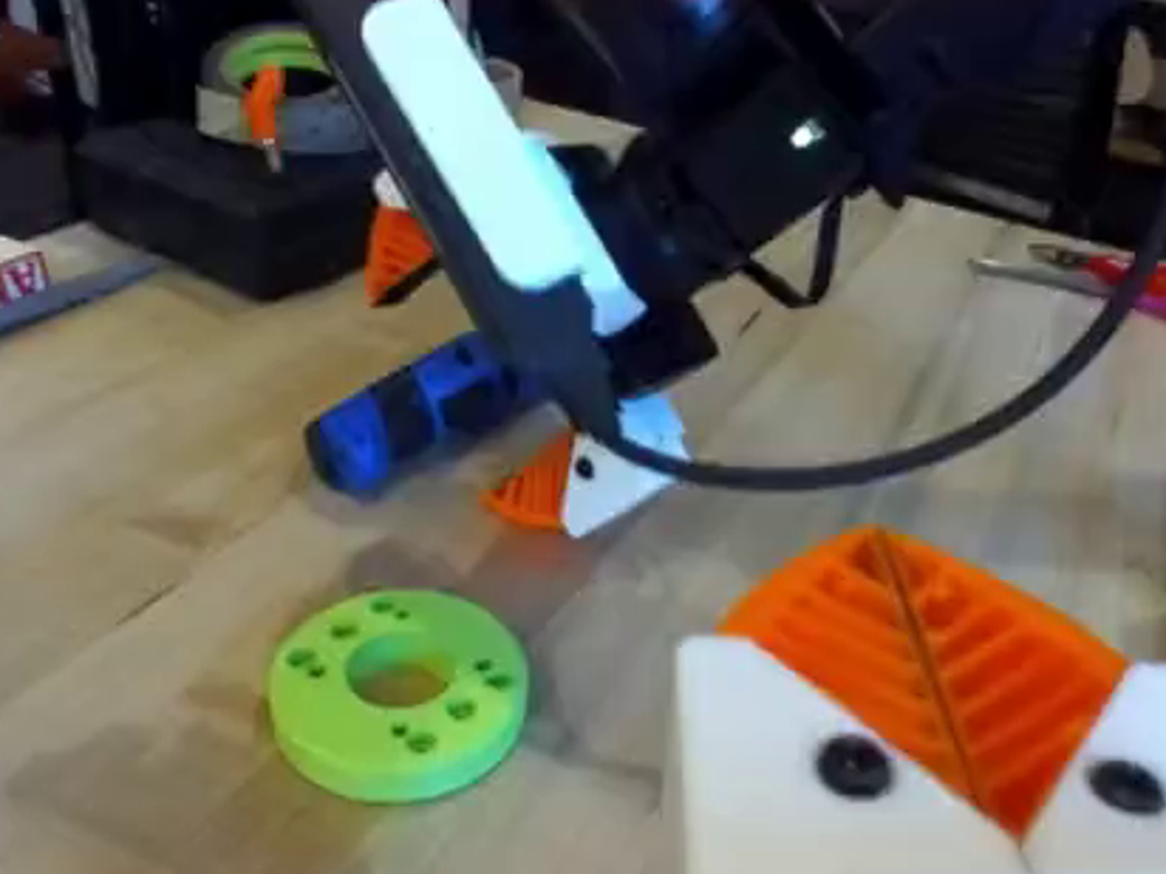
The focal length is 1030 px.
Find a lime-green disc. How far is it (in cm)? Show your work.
Pixel: (400, 671)
Opposite edges: (270, 697), (527, 697)
Size in the image = 527 - 270 = 257 px
Actual size ≈ 8.6 cm
Distance = focal length · actual size / size in the image = 1030 · 8.6 / 257 = 34.5 cm
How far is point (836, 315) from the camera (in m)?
0.696
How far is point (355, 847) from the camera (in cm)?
32.5
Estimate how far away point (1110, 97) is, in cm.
159.3
